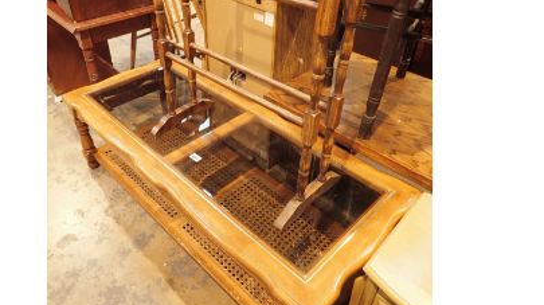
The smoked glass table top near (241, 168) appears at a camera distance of 1.46 m.
